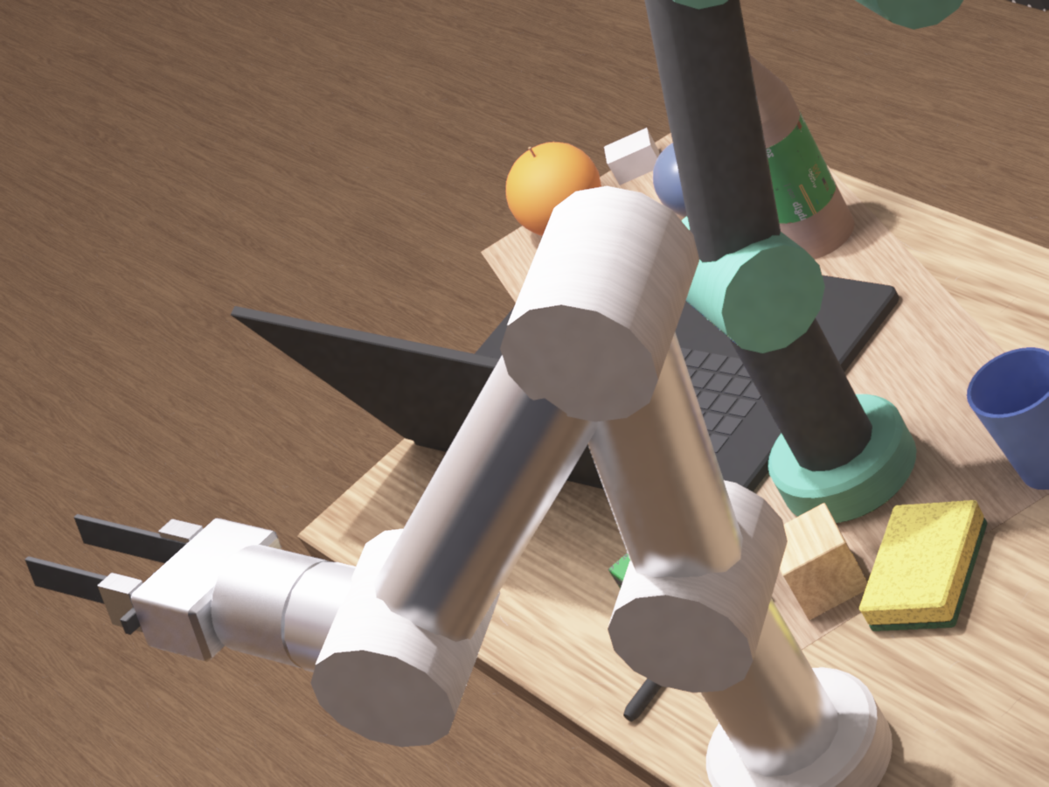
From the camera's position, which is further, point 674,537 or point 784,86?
point 784,86

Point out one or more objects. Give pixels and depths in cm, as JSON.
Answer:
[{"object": "sponge", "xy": [924, 566], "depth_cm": 202.0}, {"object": "block", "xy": [819, 563], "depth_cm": 204.2}]

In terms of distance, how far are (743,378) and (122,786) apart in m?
1.642

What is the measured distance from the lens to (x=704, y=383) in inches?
90.33

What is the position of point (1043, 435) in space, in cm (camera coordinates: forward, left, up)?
(201.7, -35.1, -2.9)

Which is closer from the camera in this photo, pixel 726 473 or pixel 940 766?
pixel 940 766

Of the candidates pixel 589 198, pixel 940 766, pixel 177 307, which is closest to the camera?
pixel 589 198

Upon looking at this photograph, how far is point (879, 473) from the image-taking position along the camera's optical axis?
2104 millimetres

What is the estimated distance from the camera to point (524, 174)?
251.3cm

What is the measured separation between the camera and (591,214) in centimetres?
169.6

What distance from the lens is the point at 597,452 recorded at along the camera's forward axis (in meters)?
1.758

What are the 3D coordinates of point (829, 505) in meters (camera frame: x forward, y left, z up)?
(2.113, -0.216, -0.080)

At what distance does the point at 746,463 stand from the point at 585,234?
553 millimetres

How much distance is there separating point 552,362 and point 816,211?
70.6 cm

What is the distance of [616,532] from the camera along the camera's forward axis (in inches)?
87.89

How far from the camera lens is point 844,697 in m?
1.948

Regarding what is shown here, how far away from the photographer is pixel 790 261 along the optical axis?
200.6cm

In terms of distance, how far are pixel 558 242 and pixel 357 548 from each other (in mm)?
719
